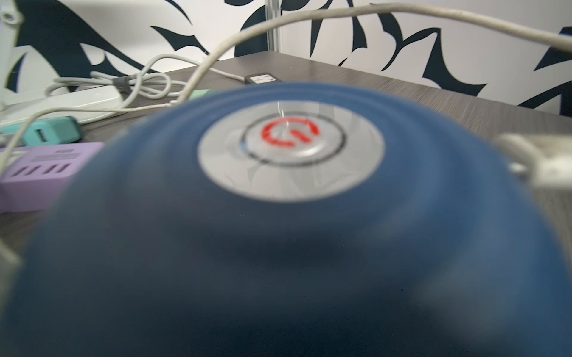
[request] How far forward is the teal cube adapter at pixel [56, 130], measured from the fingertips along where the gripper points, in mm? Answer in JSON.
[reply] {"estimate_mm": 154}
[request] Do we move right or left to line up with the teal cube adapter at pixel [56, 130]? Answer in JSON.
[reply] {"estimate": "left"}
